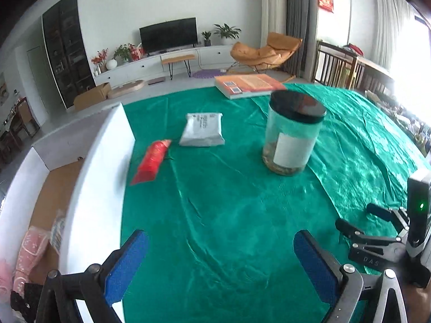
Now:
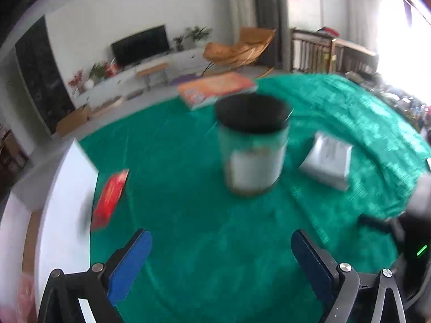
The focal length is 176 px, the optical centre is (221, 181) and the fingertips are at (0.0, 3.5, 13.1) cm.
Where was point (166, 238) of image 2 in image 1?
[209, 198]
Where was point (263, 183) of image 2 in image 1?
[296, 165]
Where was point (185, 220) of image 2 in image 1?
[227, 185]
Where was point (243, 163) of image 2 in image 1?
[284, 146]
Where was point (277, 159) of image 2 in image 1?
[309, 148]
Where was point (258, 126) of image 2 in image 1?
[304, 116]
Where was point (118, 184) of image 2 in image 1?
[162, 149]
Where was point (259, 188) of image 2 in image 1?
[291, 168]
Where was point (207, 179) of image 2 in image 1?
[247, 156]
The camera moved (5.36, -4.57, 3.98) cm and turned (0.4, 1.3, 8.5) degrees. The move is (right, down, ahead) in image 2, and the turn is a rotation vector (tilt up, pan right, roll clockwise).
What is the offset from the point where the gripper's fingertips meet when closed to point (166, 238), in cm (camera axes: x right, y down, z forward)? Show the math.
In image 1: (209, 198)
Lens distortion: too large to triangulate
Depth ≈ 21.4 cm
Right of the camera ≈ -7.2 cm
Down from the camera ≈ 7.5 cm
From the fingertips = (right, down, depth) - fingertips = (-7.2, 7.5, 21.4) - (0.0, 3.5, 13.1) = (-7.2, 4.0, 8.3) cm
Between the fingers? no
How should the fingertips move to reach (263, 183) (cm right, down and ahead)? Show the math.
In image 1: (296, 165)
Lens distortion: too large to triangulate
Depth ≈ 21.8 cm
Right of the camera ≈ 5.4 cm
Down from the camera ≈ 0.2 cm
From the fingertips = (right, down, depth) - fingertips = (5.4, 0.2, 21.8) - (0.0, 3.5, 13.1) = (5.4, -3.3, 8.7) cm
Between the fingers? no
